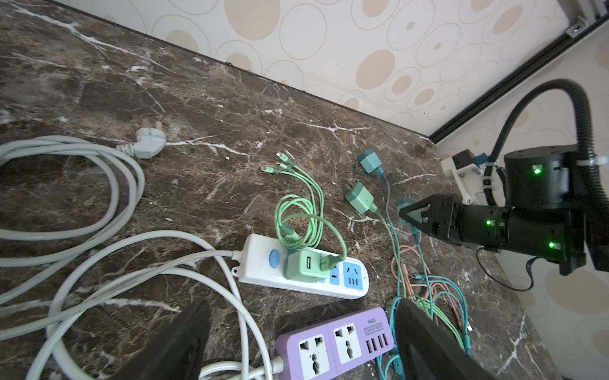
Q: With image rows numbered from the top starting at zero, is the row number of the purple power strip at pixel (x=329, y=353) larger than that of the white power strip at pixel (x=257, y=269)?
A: Yes
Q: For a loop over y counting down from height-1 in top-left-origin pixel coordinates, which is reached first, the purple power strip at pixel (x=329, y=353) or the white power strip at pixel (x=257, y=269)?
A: The purple power strip
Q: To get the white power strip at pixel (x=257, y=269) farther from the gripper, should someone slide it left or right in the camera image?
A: Left
